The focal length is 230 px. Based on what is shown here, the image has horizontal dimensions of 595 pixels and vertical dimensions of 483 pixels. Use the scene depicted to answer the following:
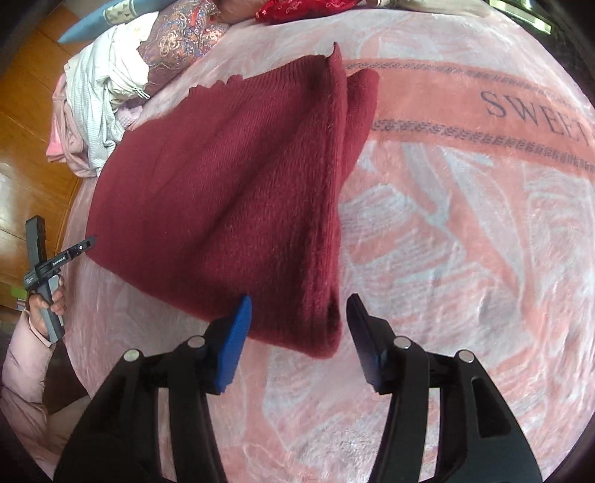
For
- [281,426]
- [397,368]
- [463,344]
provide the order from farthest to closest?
[281,426] > [463,344] > [397,368]

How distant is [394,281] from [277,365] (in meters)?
0.097

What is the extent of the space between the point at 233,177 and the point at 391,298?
0.151 m

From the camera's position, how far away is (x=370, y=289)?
0.137 metres

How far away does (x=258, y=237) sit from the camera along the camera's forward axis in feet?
0.470

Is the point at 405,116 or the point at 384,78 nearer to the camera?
the point at 405,116

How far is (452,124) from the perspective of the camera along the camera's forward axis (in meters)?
0.145

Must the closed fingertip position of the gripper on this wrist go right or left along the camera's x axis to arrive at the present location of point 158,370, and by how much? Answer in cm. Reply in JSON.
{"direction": "left", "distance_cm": 5.2}

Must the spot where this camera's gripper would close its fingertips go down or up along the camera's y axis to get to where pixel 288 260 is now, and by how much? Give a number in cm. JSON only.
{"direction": "up", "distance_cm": 2.7}

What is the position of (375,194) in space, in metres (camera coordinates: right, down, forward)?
(0.054, -0.035, 0.153)

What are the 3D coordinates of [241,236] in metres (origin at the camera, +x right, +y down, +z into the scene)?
(-0.039, -0.005, 0.149)

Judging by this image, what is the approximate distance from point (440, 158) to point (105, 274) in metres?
0.466

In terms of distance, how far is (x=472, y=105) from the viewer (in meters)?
0.140

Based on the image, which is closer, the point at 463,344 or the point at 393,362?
the point at 393,362

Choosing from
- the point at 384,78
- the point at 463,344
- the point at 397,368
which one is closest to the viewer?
the point at 397,368

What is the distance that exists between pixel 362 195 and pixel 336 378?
0.414 ft

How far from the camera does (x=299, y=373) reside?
13.6 cm

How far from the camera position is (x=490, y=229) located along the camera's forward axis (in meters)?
0.116

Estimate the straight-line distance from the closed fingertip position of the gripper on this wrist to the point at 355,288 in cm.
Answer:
3.8

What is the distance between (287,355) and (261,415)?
57 mm

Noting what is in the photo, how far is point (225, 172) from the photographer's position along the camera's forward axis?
0.186m

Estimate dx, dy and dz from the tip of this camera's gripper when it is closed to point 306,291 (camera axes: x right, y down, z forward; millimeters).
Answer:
(3, -11, -9)

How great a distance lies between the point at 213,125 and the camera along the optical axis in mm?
221

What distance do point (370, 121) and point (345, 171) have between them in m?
0.052

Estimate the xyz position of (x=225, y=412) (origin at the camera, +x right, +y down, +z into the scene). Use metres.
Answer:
(-0.061, 0.138, 0.143)

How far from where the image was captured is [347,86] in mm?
160
